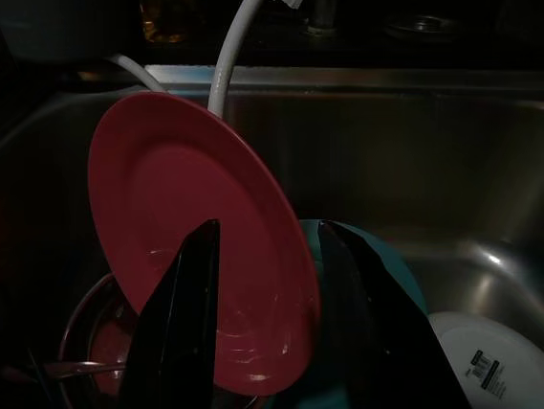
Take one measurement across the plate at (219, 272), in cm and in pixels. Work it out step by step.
True size ≈ 19.5 cm
Edge pixels: (124, 98), (283, 389)
Size in the image = √((283 − 124)² + (389 − 98)²) = 332 px
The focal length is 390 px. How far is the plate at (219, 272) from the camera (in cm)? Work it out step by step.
Distance from the camera = focal length × true size ÷ size in the image = 390 × 19.5 ÷ 332 = 22.9 cm
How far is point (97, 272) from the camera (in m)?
0.372
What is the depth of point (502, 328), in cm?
33.1
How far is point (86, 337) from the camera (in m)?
0.331
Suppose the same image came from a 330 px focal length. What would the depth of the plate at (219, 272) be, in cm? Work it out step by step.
Distance from the camera = focal length × true size ÷ size in the image = 330 × 19.5 ÷ 332 = 19.4 cm
